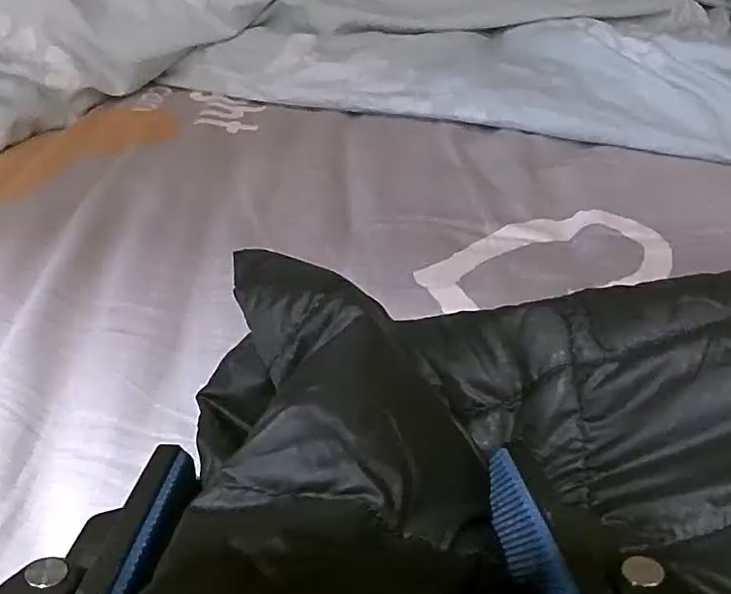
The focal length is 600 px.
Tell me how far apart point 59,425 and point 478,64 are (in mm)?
299

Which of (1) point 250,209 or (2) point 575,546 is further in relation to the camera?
(1) point 250,209

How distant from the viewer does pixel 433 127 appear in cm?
32.0

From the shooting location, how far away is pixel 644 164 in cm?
29.5

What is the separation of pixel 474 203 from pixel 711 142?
0.546ft

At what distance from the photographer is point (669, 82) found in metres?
0.31

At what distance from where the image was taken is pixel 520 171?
28.6cm

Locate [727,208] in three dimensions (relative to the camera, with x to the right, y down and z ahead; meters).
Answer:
(0.188, -0.046, 0.264)

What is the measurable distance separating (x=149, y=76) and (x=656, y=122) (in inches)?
12.40

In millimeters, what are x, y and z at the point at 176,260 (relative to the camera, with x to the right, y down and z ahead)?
(-72, -14, 219)

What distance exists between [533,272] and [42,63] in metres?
0.30

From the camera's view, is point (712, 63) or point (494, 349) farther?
point (712, 63)

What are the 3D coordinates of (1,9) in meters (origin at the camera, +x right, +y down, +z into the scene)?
(-0.229, -0.185, 0.293)

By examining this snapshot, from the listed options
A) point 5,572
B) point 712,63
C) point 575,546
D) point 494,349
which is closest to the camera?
point 575,546

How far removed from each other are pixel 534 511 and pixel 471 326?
78mm

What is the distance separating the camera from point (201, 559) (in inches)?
3.24

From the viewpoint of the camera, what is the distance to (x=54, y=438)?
0.493 ft

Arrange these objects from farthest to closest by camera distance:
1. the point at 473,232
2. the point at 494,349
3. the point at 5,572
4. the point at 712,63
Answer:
the point at 712,63, the point at 473,232, the point at 494,349, the point at 5,572

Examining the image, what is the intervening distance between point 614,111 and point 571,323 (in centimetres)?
20.8

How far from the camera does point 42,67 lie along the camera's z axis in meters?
0.30

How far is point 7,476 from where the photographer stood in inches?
5.44

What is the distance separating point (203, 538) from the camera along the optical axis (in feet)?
0.29
